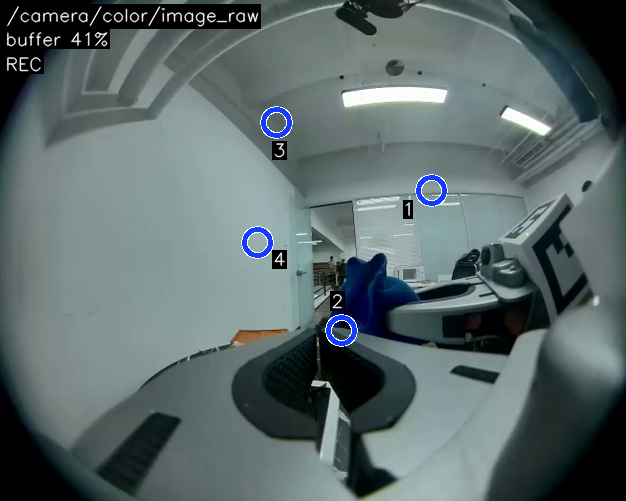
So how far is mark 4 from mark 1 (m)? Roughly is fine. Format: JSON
{"result_m": 3.0}
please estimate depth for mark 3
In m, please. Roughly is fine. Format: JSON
{"result_m": 1.9}
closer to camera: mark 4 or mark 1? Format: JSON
{"result": "mark 4"}
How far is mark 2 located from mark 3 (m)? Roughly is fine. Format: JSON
{"result_m": 2.9}
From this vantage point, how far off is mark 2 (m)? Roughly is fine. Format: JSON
{"result_m": 0.1}
